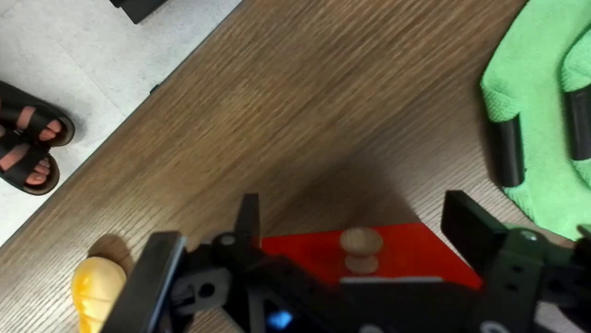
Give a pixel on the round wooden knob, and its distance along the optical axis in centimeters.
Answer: <362, 242>, 20.6 cm
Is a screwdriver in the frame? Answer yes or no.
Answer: No.
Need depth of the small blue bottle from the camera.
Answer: No small blue bottle visible.
